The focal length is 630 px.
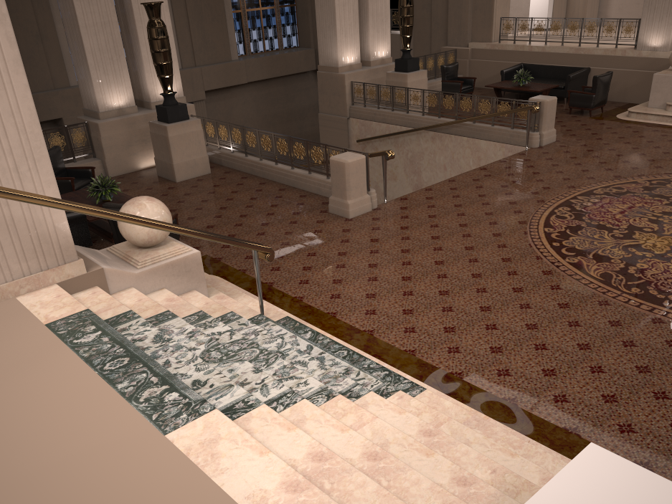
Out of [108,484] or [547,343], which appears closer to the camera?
[108,484]

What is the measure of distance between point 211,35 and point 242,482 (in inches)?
753

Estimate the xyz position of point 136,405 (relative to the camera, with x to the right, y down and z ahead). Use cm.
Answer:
(-116, 89, 360)

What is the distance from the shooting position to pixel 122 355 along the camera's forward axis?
4.11 m

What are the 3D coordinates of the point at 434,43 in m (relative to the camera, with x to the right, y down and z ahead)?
(2.83, -5.96, 18.96)

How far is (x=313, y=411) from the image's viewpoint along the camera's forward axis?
12.7ft

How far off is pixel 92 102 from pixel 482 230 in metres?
7.58

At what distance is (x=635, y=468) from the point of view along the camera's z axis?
3097 millimetres

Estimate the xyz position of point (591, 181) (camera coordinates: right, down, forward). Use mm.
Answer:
(3930, -1070, 9889)

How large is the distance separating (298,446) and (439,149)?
10.9 metres

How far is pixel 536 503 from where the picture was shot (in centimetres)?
292

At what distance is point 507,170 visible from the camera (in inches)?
420

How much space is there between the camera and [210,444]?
324 centimetres

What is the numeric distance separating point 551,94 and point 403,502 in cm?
1409

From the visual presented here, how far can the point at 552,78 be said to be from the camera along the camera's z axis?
16.0 metres

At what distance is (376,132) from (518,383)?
10.3m

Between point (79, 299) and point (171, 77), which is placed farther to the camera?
point (171, 77)

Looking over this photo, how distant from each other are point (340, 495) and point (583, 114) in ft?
42.7

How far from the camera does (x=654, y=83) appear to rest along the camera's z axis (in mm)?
13448

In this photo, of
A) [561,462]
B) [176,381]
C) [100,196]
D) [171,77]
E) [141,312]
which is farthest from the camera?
[171,77]

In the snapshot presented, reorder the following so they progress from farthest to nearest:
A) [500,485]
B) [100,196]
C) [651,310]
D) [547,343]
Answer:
[100,196]
[651,310]
[547,343]
[500,485]

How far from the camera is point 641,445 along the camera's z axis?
173 inches
